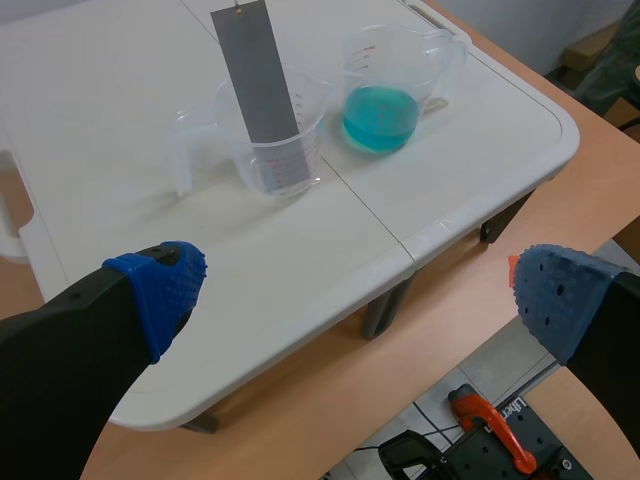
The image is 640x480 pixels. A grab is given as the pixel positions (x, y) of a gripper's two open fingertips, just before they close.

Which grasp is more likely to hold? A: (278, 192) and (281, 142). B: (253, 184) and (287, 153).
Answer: A

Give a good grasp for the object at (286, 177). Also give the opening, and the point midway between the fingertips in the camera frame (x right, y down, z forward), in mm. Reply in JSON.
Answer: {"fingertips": [[225, 152], [325, 144]], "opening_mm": 90, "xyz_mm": [-43, -90, 354]}

